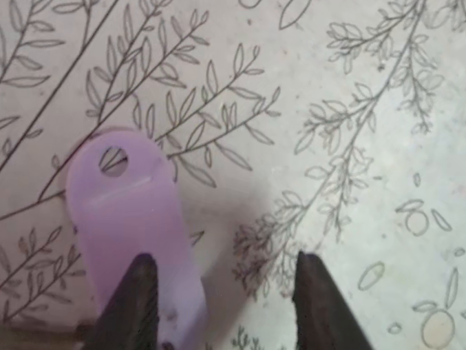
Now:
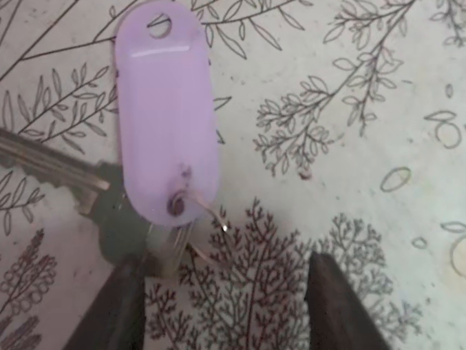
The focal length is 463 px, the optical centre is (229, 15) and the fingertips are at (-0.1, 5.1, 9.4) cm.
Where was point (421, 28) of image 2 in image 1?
[389, 120]
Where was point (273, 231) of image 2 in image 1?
out of view
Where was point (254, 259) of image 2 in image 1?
out of view
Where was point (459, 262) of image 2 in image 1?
[429, 336]
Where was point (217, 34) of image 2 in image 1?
[181, 166]
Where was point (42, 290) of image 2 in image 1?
out of view
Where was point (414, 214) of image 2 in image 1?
[389, 304]
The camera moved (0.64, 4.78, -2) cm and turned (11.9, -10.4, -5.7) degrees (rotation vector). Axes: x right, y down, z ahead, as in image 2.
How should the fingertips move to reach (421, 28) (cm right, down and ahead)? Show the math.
In image 1: (389, 120)
Lens distortion: small
Without the rotation = (389, 120) rotated by (-11.9, 10.4, 5.7) degrees = (490, 266)
Shift in y = 266 - 28 = 238 px
Pixels from centre = 266 - 15 = 251 px
Depth = (focal length · move down - pixels from centre · move ahead) / shift = (463 · 4.78 - 251 · (-2)) / 238 = (2213.14 - (-502)) / 238 = 2715.14 / 238 = 11.4 cm
Right of the camera = (x - centre x) · depth / focal length = (421 - 229) · 11.4 / 463 = 4.7 cm
Down from the camera = (y - centre y) · depth / focal length = (28 - 15) · 11.4 / 463 = 0.3 cm
From the fingertips = (right, down, depth) - fingertips = (4.7, 0.3, 11.4) - (-0.1, 5.1, 9.4) = (4.8, -4.8, 2.0) cm
Between the fingers? no
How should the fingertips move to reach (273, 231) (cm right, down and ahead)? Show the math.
In image 1: out of view, so can't triangulate
Depth by eye ≈ 10.7 cm
Right of the camera ≈ 1.0 cm
Down from the camera ≈ 4.7 cm
From the fingertips = (right, down, depth) - fingertips = (1.0, 4.7, 10.7) - (-0.1, 5.1, 9.4) = (1.1, -0.4, 1.3) cm
Between the fingers? maybe
